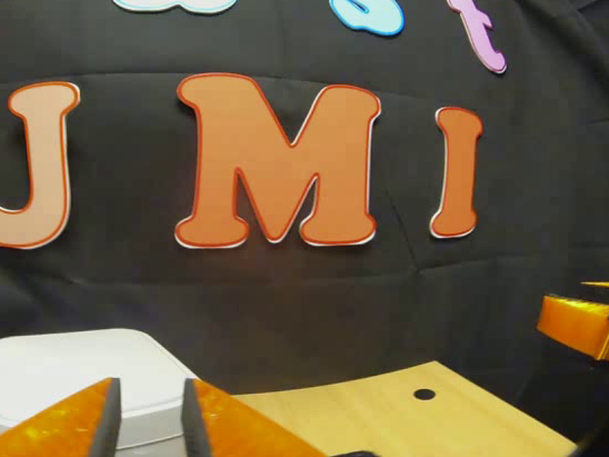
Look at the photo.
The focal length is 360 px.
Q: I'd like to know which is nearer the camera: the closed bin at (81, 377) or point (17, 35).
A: The closed bin at (81, 377).
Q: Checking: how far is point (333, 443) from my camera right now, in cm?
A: 57.7 cm.
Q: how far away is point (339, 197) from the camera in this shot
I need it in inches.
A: 25.1 in.
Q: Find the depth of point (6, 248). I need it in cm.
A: 45.1 cm.
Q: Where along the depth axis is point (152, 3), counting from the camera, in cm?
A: 46.9 cm.
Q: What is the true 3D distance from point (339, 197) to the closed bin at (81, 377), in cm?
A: 50.9 cm.
